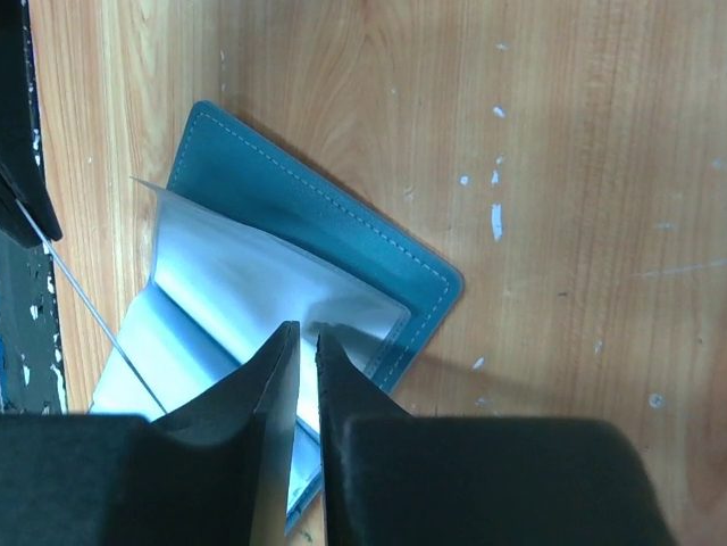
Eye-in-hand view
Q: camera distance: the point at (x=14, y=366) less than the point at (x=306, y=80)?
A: No.
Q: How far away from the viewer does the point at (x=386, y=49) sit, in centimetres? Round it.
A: 13 cm.
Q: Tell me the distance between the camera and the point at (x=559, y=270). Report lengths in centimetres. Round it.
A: 12 cm.
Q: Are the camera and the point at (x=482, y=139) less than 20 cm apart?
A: Yes.
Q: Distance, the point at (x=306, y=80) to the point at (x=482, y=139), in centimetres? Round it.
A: 6 cm.
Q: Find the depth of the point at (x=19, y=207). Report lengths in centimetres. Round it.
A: 11 cm.
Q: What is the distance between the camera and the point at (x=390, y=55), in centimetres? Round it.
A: 13 cm.
